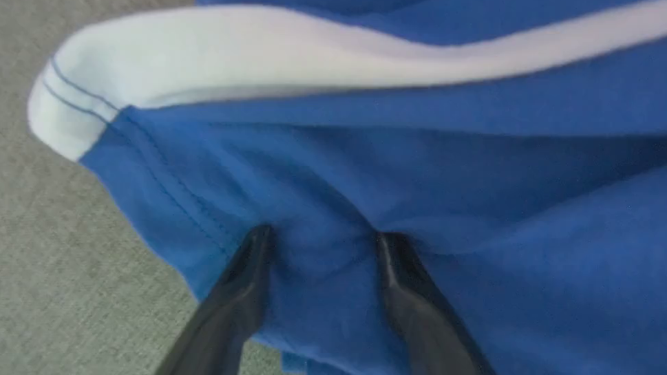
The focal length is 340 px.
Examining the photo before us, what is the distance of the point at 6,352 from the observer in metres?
0.119

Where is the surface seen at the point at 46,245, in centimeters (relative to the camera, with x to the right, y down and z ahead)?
(-9.8, 2.0, 11.3)

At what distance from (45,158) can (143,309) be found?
0.199ft

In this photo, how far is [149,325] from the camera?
0.361ft

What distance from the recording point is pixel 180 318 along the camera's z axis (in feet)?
0.354

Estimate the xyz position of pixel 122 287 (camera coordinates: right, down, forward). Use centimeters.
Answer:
(-6.9, 3.3, 11.0)

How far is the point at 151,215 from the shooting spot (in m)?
0.097

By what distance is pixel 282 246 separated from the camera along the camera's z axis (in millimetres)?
96

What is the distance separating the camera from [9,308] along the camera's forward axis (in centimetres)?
11.8

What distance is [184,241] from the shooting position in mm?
96

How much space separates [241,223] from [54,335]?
85 millimetres

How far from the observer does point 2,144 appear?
0.113 m

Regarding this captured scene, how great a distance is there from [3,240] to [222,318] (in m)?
0.105

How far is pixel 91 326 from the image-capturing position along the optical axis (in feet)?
0.372

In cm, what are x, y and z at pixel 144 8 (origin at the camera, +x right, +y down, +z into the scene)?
(-5.8, -5.5, 10.3)

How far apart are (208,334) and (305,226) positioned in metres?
0.037

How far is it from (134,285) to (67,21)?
89 millimetres

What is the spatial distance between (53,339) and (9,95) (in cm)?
8.6
